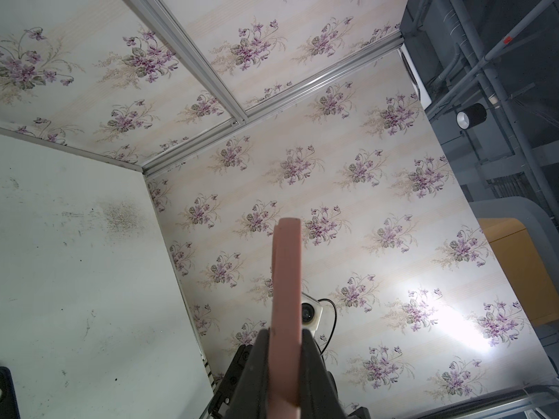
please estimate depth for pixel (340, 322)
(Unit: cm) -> That's 76.9 cm.
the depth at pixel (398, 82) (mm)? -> It's about 755 mm away.
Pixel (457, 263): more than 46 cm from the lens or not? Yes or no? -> Yes
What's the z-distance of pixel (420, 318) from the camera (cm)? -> 72.6 cm from the camera.
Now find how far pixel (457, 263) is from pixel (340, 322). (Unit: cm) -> Straight line: 40.0 cm.
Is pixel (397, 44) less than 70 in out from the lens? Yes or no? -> Yes
